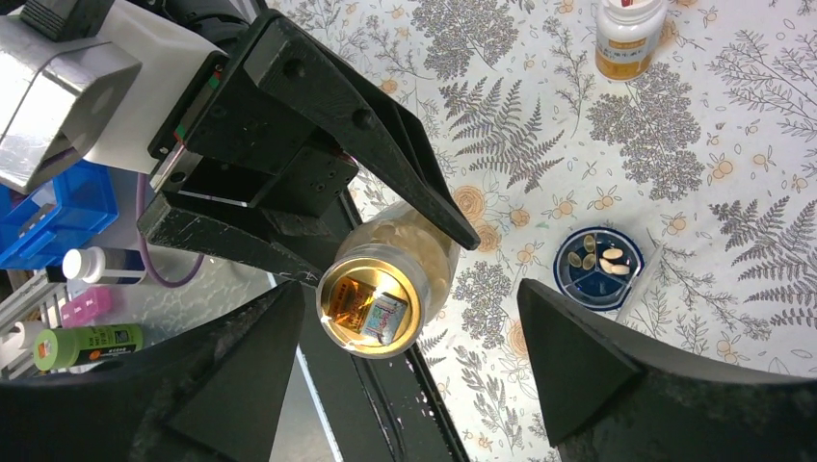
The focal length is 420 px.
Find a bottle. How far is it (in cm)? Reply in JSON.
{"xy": [628, 24], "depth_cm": 31.0}
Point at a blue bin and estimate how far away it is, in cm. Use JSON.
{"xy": [35, 241], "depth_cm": 60.8}
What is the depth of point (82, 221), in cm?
62.1
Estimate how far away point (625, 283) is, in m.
0.362
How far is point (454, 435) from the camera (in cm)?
41.4
